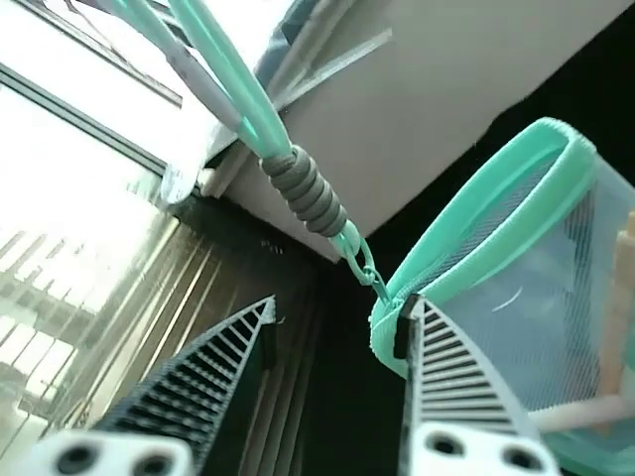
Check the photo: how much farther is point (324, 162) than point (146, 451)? Roughly 0.680 m farther from the camera.
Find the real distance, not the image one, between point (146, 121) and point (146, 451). My estimate is 0.850 m.
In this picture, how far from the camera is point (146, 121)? Point (146, 121) sits about 0.831 m away.
